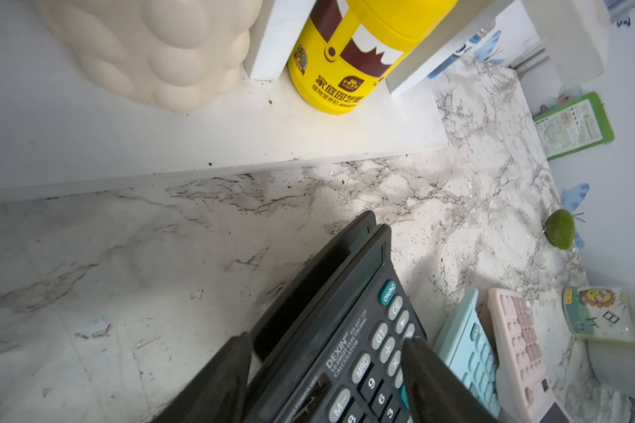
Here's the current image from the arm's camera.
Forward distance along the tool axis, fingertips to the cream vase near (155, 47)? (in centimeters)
Approximately 6 cm.
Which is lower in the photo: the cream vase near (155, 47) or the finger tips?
In the photo, the finger tips appear lower than the cream vase near (155, 47).
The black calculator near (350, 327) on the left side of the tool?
no
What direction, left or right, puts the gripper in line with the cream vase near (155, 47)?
Hmm, left.
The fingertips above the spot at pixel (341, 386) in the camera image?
Yes.
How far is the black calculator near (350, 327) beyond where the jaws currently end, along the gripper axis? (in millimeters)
33 mm forward.
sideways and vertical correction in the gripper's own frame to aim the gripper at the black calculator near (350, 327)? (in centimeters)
Move 1 cm right and 3 cm down.
